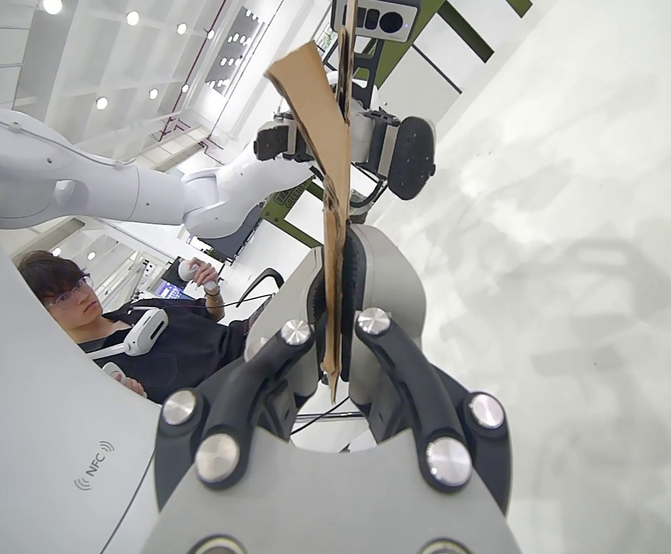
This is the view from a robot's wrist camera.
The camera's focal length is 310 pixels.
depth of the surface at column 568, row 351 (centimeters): 21.4
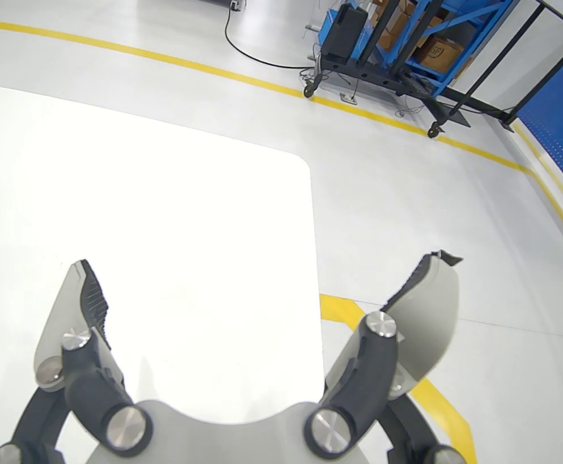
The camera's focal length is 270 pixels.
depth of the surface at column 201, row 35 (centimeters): 205.1
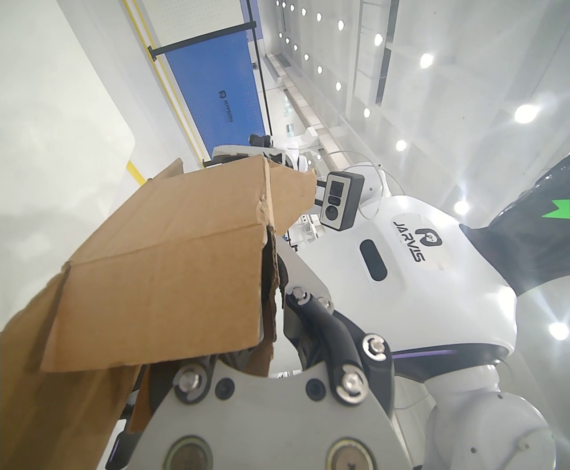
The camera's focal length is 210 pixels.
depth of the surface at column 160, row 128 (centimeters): 214.2
